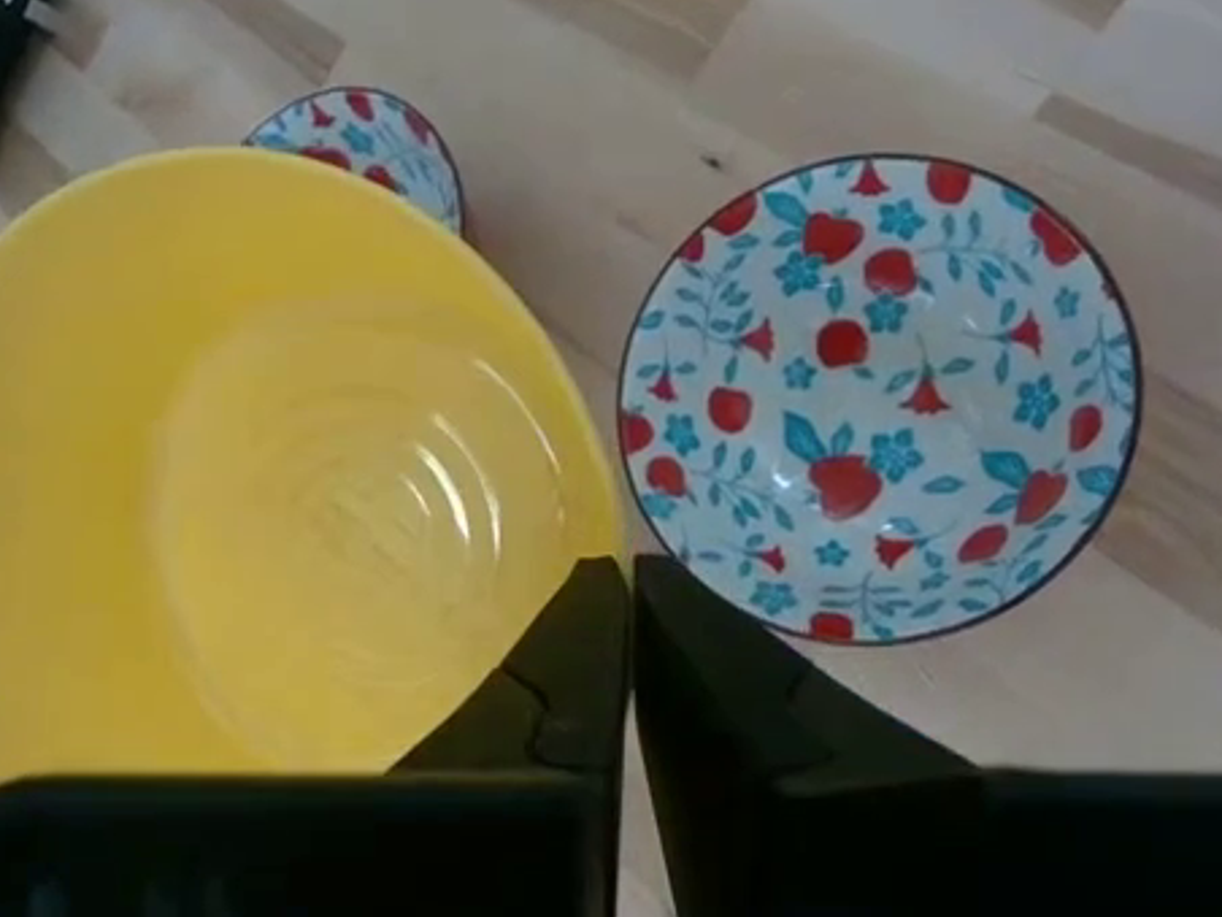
check: width of the floral mini bowl at x=880, y=396 < 0.3 m?
A: Yes B: No
A

Distance of the yellow bowl at x=250, y=499 relative to the floral mini bowl at x=880, y=396?
A: 0.02 m B: 0.08 m C: 0.04 m D: 0.18 m
D

please estimate depth for the floral mini bowl at x=880, y=396
A: 0.12 m B: 0.25 m
B

Looking at this photo, what's the depth of the yellow bowl at x=250, y=499?
A: 0.04 m B: 0.16 m C: 0.08 m D: 0.02 m
B

